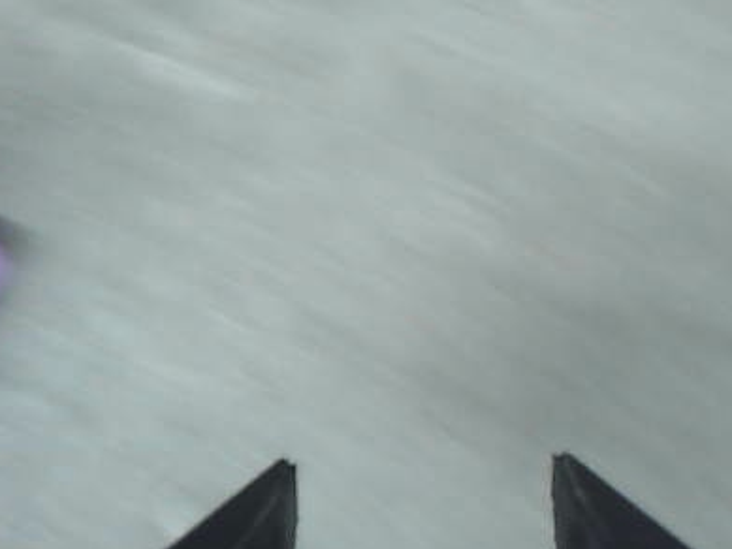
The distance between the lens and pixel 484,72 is 37 centimeters.
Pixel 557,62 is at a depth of 37 centimeters.
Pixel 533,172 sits 35 centimeters from the camera.
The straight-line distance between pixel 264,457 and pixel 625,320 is 15 centimeters.
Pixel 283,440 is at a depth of 33 centimeters.
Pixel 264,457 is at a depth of 33 centimeters.
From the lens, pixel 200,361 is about 34 centimeters away.
